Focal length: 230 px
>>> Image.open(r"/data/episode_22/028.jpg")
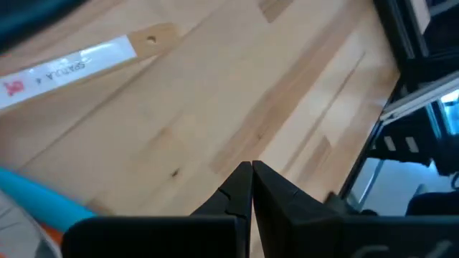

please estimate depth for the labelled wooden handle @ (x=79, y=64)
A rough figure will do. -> 11 cm
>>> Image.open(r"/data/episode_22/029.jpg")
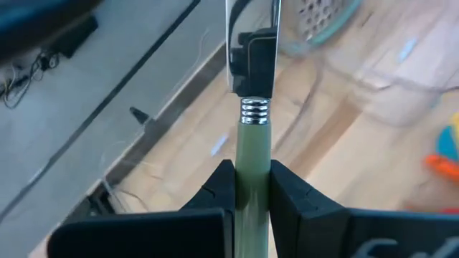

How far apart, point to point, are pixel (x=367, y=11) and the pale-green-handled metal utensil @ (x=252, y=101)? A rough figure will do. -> 39 cm
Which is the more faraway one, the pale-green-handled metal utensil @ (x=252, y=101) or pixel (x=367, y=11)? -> pixel (x=367, y=11)
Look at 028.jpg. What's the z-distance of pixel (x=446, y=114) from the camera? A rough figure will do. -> 46 cm
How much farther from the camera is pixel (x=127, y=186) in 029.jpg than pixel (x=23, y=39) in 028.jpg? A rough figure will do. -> 26 cm
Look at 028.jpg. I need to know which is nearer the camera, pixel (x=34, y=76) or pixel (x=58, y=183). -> pixel (x=34, y=76)
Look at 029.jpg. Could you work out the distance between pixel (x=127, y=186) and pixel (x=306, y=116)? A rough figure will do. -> 32 cm
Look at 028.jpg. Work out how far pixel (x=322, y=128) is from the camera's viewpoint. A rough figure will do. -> 29 cm
